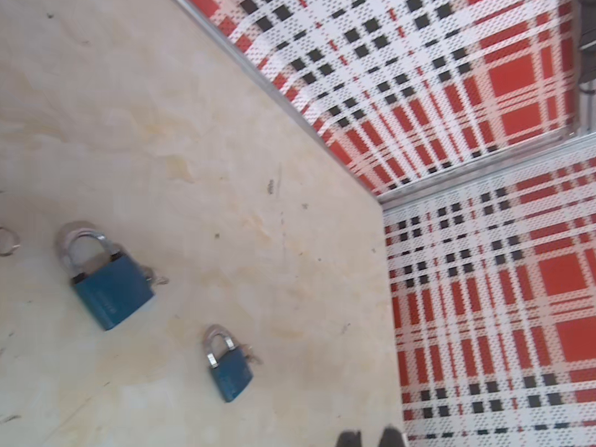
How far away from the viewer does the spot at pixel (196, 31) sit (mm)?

500 millimeters.

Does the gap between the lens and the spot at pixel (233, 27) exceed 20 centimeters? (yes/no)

Yes.

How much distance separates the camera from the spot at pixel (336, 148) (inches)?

30.4 inches.

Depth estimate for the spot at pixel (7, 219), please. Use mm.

289 millimeters.

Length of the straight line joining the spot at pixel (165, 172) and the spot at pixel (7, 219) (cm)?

13.5 centimeters.

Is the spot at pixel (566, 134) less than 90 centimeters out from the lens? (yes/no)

Yes.

